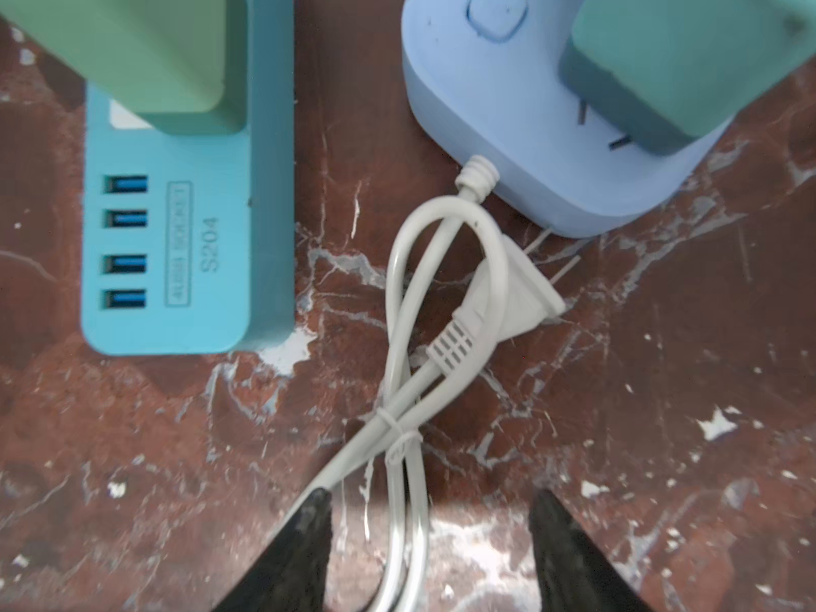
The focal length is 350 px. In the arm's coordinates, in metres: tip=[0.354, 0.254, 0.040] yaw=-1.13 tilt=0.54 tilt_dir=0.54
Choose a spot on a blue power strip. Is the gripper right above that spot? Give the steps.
Blue power strip: at (185, 200)
Going straight down, the gripper lands at: (427, 467)
Offset right in the picture ≈ -0.068 m
Offset up in the picture ≈ 0.080 m
Picture right, in the arm's axes = (cos(yaw), sin(yaw)) = (cos(-1.13), sin(-1.13)) = (0.427, -0.904)
Picture up, in the arm's axes = (-sin(yaw), cos(yaw)) = (0.904, 0.427)
Move = offset right × picture right + offset up × picture up = -0.068 × (0.427, -0.904) + 0.080 × (0.904, 0.427) = (0.043, 0.096) m
Goal = tip + move = (0.354, 0.254) + (0.043, 0.096) = (0.397, 0.350) m
Length of the move = √(0.043² + 0.096²) = 0.105 m
Lined up (within 0.02 m)? 0.105 ≥ 0.02, so no
